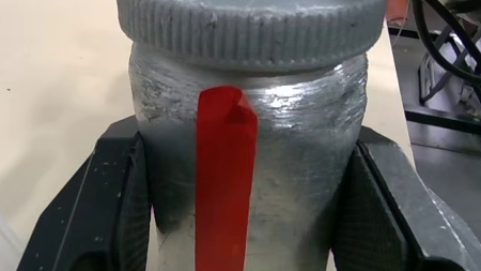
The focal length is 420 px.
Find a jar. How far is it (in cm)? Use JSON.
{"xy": [276, 24], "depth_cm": 5.9}
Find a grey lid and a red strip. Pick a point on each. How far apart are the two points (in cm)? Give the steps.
Grey lid: at (223, 6), depth ≈ 6.0 cm
Red strip: at (226, 119), depth ≈ 6.3 cm
Gap across the image ≈ 1.6 cm
Depth gap = 6.3 - 6.0 = 0.3 cm
Distance = √(gap across the image² + depth gap²) = √(1.6² + 0.3²) = 1.6 cm
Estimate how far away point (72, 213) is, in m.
0.064
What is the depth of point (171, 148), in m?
0.073
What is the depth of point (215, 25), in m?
0.060
